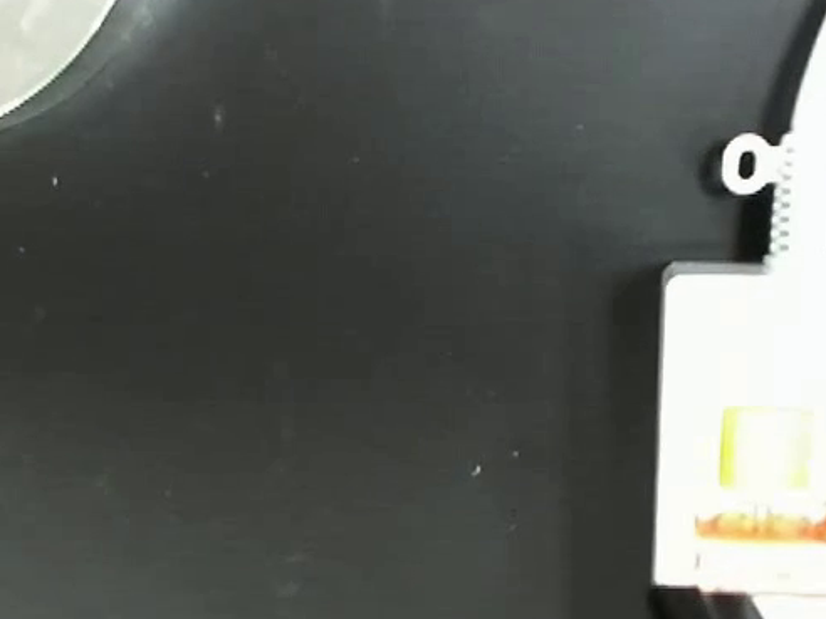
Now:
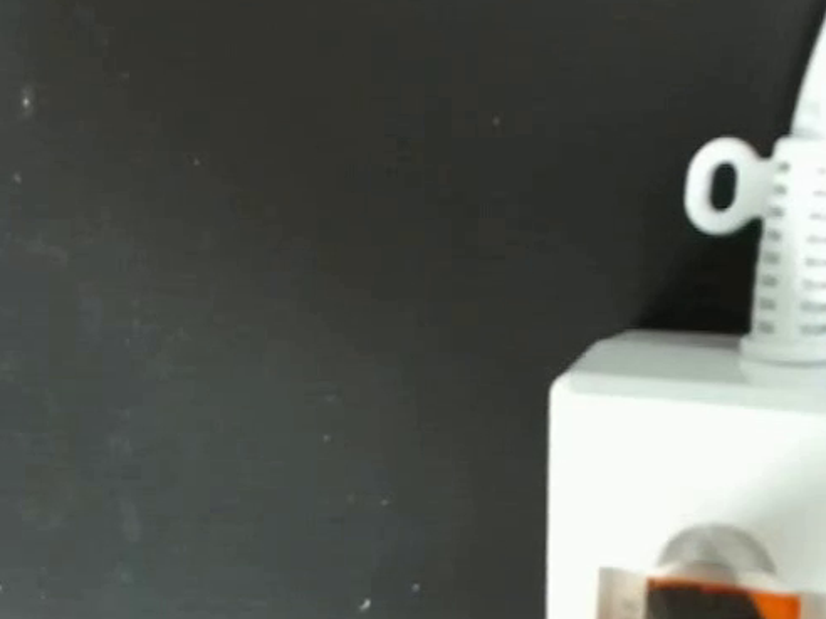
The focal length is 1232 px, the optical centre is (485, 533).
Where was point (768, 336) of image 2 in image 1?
[785, 253]
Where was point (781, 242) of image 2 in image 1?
[790, 195]
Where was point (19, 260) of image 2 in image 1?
[202, 236]
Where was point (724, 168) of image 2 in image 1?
[747, 154]
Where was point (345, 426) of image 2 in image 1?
[464, 343]
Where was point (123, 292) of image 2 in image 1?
[290, 256]
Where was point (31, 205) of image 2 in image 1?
[216, 194]
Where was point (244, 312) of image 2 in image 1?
[389, 265]
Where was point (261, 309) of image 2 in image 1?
[402, 262]
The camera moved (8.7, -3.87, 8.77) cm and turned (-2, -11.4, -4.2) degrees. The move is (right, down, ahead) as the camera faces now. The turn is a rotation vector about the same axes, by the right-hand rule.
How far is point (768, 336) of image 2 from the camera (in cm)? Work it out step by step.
Match in image 1: (785, 253)
Lens distortion: small
With the camera's turn undone = (785, 253) rotated by (2, 11.4, 4.2) degrees = (1089, 219)
Disparity in x = 1089 - 768 = 321 px
Pixels from centre = 1089 - 485 = 604 px
Depth = (focal length × move right - pixels from centre × move ahead) / disparity = (1232 × 8.7 - 604 × 8.77) / 321 = (10718.4 - 5297.08) / 321 = 5421.32 / 321 = 16.9 cm
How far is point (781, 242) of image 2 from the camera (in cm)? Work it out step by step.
Match in image 1: (790, 195)
Lens distortion: small
With the camera's turn undone = (790, 195) rotated by (2, 11.4, 4.2) degrees = (1101, 155)
Disparity in x = 1101 - 781 = 320 px
Pixels from centre = 1101 - 485 = 616 px
Depth = (focal length × move right - pixels from centre × move ahead) / disparity = (1232 × 8.7 - 616 × 8.77) / 320 = (10718.4 - 5402.32) / 320 = 5316.08 / 320 = 16.6 cm
